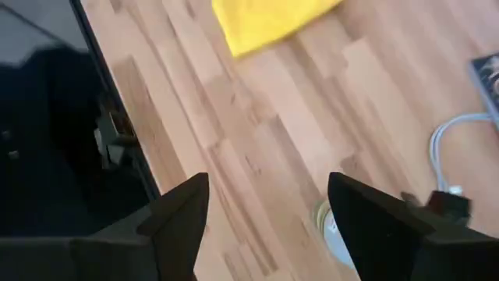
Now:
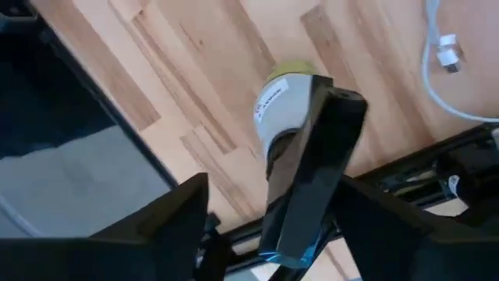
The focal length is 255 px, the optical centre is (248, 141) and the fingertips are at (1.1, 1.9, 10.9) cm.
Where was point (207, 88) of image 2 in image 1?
[259, 211]
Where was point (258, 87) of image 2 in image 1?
[304, 214]
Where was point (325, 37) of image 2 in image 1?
[360, 178]
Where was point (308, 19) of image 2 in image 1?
[346, 162]
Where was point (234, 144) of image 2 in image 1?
[275, 265]
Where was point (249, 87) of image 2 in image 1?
[296, 213]
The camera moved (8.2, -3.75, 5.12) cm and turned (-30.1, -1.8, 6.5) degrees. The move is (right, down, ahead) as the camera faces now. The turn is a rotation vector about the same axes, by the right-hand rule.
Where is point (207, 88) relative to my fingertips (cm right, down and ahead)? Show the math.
Same point in image 1: (259, 211)
Lens distortion: small
Corrected for the turn = (259, 211) rotated by (30.1, 1.8, -6.5) degrees = (267, 72)
Disparity in x = 267 - 207 = 60 px
Pixels from centre = 267 - 248 = 19 px
Depth = (focal length * move right - pixels from centre * move ahead) / disparity = (255 * 8.2 - 19 * 5.12) / 60 = (2091 - 97.28) / 60 = 1993.72 / 60 = 33.2 cm
Right of the camera ≈ -5.5 cm
Down from the camera ≈ -7.0 cm
Offset = (right, down, depth) - fingertips = (-5.5, -7.0, 33.2) - (1.1, 1.9, 10.9) = (-6.6, -8.9, 22.3) cm
Between the fingers? no
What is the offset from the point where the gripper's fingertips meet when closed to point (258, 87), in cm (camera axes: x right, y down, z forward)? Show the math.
Same point in image 1: (304, 214)
Lens distortion: small
Corrected for the turn = (304, 214) rotated by (30.1, 1.8, -6.5) degrees = (313, 70)
Disparity in x = 313 - 258 = 55 px
Pixels from centre = 313 - 248 = 65 px
Depth = (focal length * move right - pixels from centre * move ahead) / disparity = (255 * 8.2 - 65 * 5.12) / 55 = (2091 - 332.8) / 55 = 1758.2 / 55 = 32.0 cm
Right of the camera = (x - centre x) * depth / focal length = (258 - 248) * 32.0 / 255 = 1.3 cm
Down from the camera = (y - centre y) * depth / focal length = (87 - 141) * 32.0 / 255 = -6.8 cm
Offset = (right, down, depth) - fingertips = (1.3, -6.8, 32.0) - (1.1, 1.9, 10.9) = (0.2, -8.7, 21.1) cm
Between the fingers? no
